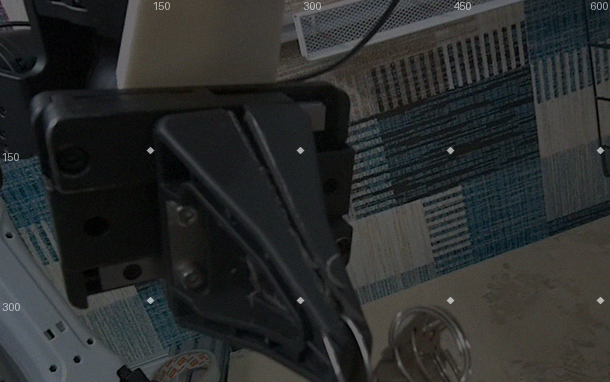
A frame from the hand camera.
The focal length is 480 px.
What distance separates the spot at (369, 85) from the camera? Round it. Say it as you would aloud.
seventy-two centimetres
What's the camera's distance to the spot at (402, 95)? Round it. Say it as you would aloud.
seventy-two centimetres
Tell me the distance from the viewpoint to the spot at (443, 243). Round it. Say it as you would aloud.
seventy-nine centimetres
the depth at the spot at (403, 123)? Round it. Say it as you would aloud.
seventy-three centimetres
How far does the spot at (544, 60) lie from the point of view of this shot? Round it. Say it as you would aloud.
seventy-two centimetres
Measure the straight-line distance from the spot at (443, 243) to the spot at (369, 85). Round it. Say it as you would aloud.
twenty-eight centimetres
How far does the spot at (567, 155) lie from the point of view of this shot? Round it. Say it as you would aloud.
seventy-six centimetres
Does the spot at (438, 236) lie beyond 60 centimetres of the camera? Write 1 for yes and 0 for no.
1
